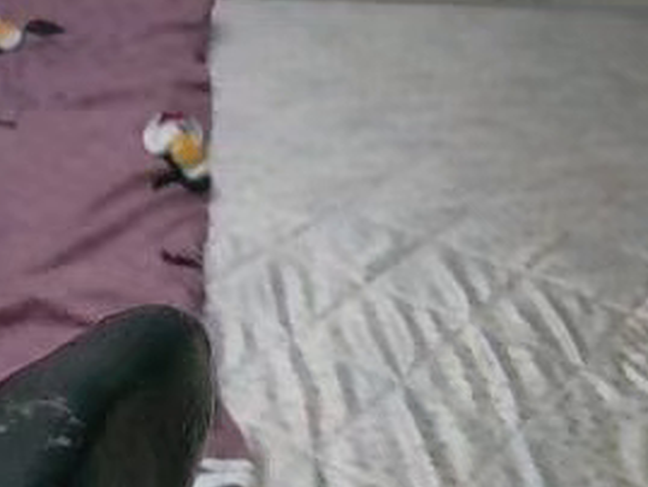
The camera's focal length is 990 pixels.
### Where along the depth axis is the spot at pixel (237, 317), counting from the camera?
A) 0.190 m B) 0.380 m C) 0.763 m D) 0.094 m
C)

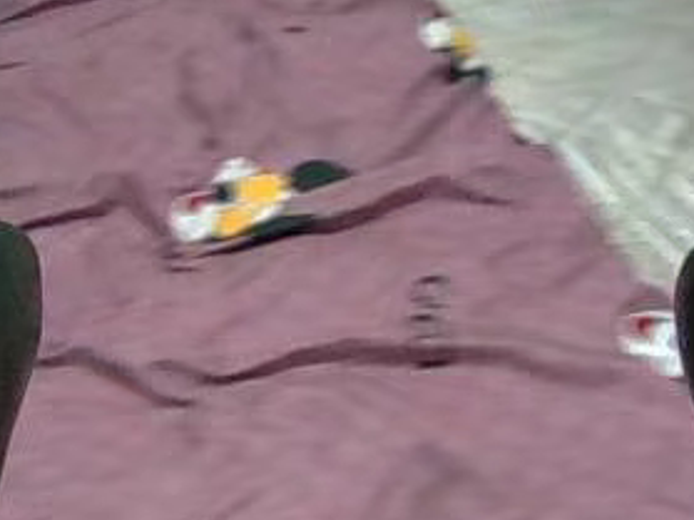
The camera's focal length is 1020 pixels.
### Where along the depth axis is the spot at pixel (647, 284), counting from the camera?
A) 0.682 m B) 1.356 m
A)

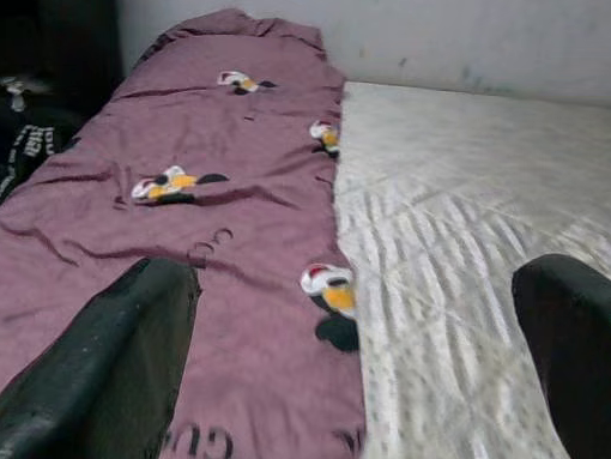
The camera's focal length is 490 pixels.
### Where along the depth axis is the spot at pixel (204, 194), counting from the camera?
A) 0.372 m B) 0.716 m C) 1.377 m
B)

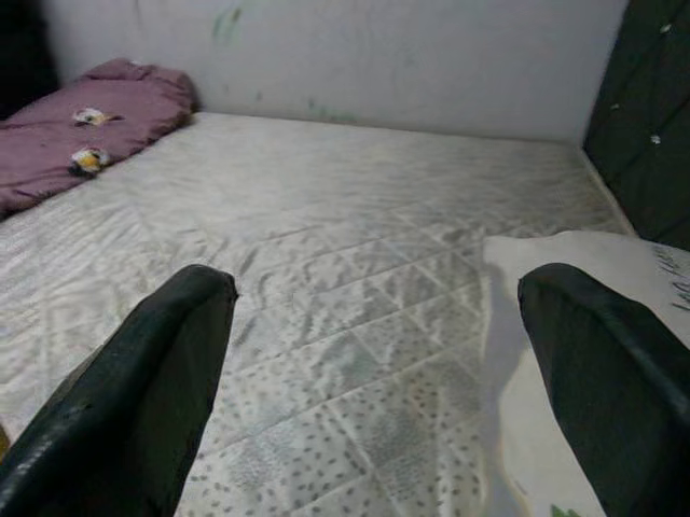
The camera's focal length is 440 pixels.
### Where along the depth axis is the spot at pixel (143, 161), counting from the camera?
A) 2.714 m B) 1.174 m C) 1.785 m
B)

